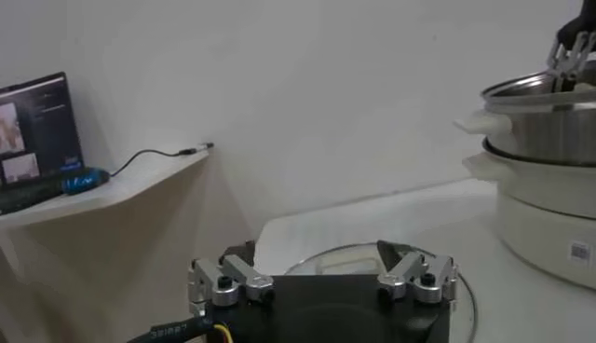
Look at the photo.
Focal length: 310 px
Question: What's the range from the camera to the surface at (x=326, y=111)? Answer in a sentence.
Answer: From the viewpoint of this photo, the surface at (x=326, y=111) is 0.702 m away.

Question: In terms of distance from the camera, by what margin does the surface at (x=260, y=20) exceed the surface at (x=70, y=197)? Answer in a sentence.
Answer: Relative to the camera, the surface at (x=260, y=20) is deeper than the surface at (x=70, y=197) by 0.175 m.

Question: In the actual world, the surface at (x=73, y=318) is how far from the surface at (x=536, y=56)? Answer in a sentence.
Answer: Taking depth into account, the surface at (x=73, y=318) and the surface at (x=536, y=56) are 1.401 m apart.

